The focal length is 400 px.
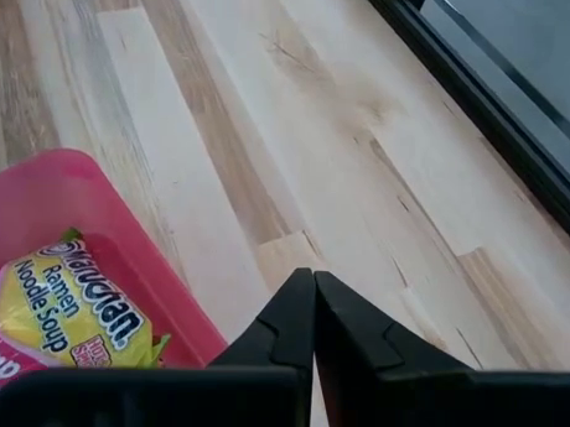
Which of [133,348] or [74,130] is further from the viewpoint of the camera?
[74,130]

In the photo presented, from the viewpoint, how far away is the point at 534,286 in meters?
0.277

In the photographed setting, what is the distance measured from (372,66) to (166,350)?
300 mm

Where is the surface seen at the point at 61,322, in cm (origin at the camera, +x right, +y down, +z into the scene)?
(-9.2, 4.5, 16.3)

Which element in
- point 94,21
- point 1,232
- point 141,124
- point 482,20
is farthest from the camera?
point 482,20

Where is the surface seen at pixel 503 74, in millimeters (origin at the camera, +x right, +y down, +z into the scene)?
(1029, -654, 1919)

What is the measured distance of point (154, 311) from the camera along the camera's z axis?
0.228 metres

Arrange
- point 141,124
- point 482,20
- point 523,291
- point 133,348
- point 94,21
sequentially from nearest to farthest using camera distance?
point 133,348
point 523,291
point 141,124
point 94,21
point 482,20

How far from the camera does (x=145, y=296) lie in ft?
0.761

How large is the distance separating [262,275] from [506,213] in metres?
0.193

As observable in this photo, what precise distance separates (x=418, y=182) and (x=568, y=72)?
87.92 inches

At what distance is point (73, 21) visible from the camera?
1.156ft

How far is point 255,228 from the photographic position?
0.271 metres

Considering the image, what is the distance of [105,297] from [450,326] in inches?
7.97

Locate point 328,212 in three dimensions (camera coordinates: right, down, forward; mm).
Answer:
(31, -1, 286)

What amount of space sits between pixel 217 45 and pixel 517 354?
33.3 cm

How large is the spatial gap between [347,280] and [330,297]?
0.592 feet

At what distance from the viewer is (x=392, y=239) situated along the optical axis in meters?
0.281

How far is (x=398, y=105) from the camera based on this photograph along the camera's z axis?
35.2 centimetres

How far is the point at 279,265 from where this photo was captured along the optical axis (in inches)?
10.22

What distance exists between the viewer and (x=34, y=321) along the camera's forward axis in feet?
0.541

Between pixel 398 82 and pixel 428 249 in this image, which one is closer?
pixel 428 249

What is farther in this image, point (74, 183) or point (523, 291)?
point (523, 291)
